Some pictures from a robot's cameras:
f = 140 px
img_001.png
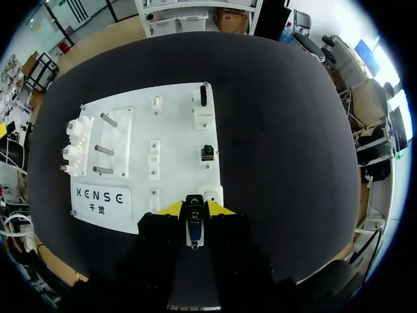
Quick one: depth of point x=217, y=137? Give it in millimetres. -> 214mm
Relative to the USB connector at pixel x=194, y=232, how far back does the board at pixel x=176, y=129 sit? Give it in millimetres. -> 110mm
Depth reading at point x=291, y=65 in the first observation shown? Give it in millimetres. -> 260mm
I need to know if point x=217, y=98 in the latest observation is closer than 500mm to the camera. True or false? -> true
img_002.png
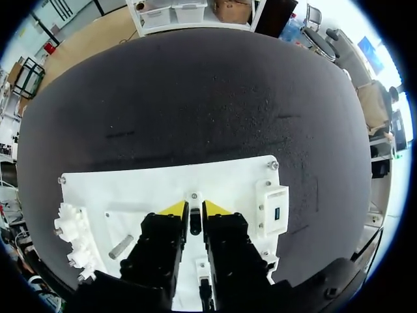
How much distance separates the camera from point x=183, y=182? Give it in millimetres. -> 128mm
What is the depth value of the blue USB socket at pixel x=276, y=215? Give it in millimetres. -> 107mm
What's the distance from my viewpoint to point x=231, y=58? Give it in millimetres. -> 156mm
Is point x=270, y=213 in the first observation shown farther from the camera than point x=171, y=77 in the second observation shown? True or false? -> true
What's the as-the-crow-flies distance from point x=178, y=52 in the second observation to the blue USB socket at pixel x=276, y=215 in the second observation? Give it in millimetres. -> 231mm
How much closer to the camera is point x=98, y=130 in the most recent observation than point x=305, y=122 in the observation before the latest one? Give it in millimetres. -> 85mm
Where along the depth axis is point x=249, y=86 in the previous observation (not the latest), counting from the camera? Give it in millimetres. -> 237mm
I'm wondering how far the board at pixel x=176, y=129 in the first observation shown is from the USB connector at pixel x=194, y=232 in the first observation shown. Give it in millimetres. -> 151mm
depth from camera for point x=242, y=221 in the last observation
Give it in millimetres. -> 76mm
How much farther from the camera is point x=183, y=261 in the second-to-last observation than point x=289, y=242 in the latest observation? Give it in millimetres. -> 41mm
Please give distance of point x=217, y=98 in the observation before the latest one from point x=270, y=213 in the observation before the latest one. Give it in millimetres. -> 216mm
